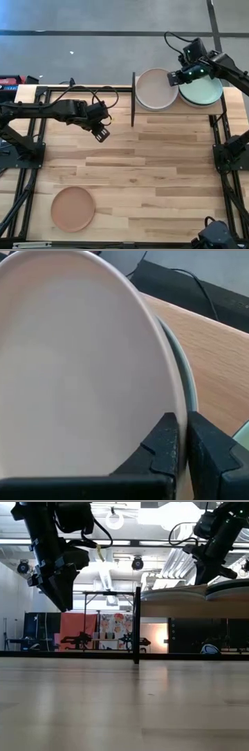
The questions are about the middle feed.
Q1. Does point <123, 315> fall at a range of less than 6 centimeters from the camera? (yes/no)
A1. No

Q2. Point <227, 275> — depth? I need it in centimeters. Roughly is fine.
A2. Around 115 centimeters

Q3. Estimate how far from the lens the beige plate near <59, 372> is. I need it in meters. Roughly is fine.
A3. Around 0.16 meters

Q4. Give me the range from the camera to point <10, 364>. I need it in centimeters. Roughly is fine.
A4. Around 18 centimeters

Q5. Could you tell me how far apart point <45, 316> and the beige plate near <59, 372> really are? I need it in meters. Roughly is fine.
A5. Around 0.03 meters

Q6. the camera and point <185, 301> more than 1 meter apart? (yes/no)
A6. No

